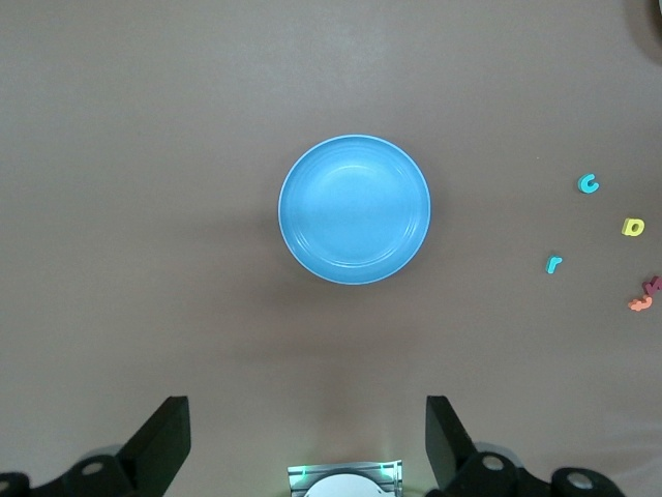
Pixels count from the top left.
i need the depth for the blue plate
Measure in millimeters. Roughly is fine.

535 millimeters.

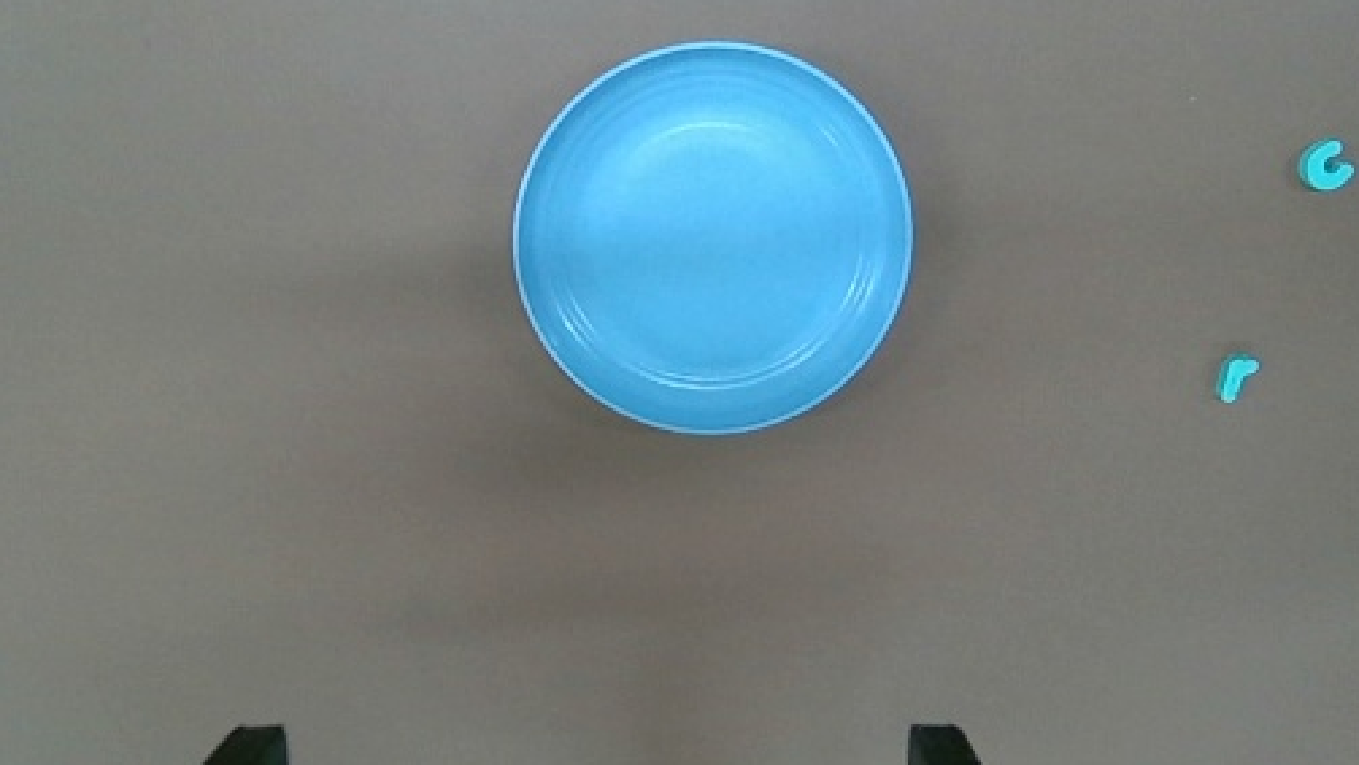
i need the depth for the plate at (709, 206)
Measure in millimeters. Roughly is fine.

534 millimeters.

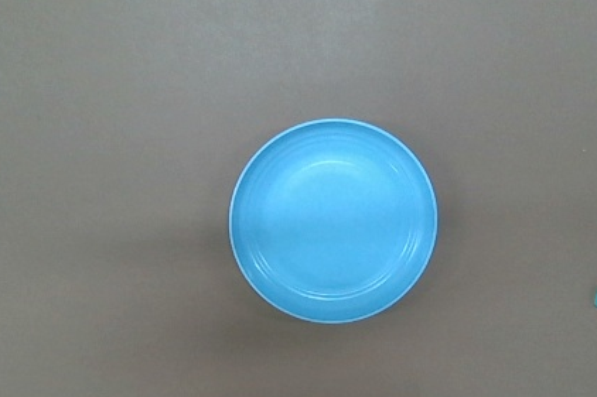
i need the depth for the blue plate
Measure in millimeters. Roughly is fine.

535 millimeters.

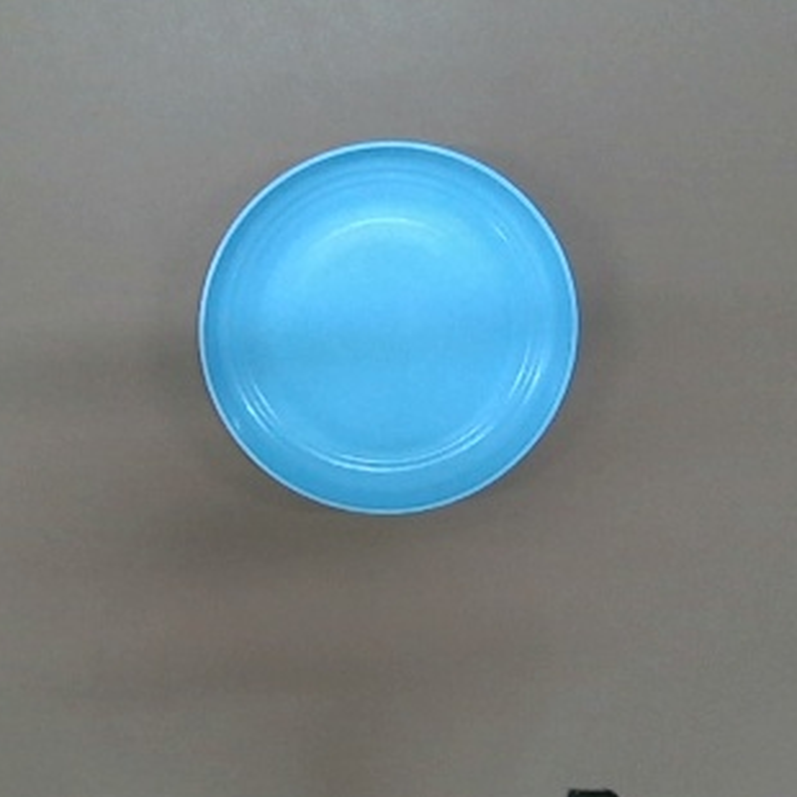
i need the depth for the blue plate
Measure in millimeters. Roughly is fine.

539 millimeters.

